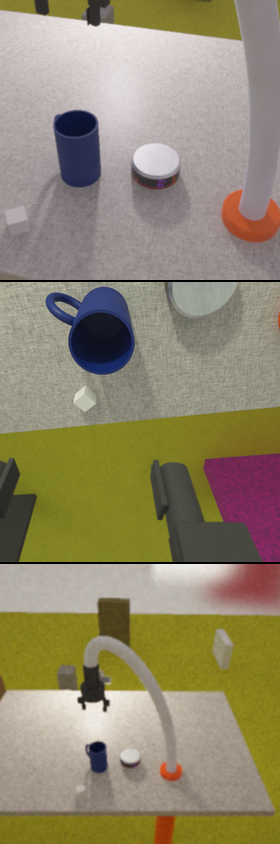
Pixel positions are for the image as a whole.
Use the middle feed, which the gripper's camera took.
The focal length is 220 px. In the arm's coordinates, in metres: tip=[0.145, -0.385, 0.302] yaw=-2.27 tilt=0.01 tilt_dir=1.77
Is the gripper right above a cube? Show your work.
Cube: at (85, 398)
Spot straight below the gripper: (103, 307)
Gap right in the image ~ -0.029 m
Gap up in the image ~ -0.138 m
Image right, in the arm's axes = (cos(yaw), sin(yaw)) = (cos(-2.27), sin(-2.27)) = (-0.644, -0.765)
Image up, in the arm's axes = (-sin(yaw), cos(yaw)) = (0.765, -0.644)
Move = gap right * image right + gap up * image up = -0.029 * (-0.644, -0.765) + (-0.138) * (0.765, -0.644) = (-0.087, 0.111) m
Goal = tip + move = (0.145, -0.385) + (-0.087, 0.111) = (0.058, -0.274) m
Distance to move = sqrt((-0.087)**2 + 0.111**2) = 0.141 m
Lined up (within 0.02 m)? 0.141 >= 0.02, so no
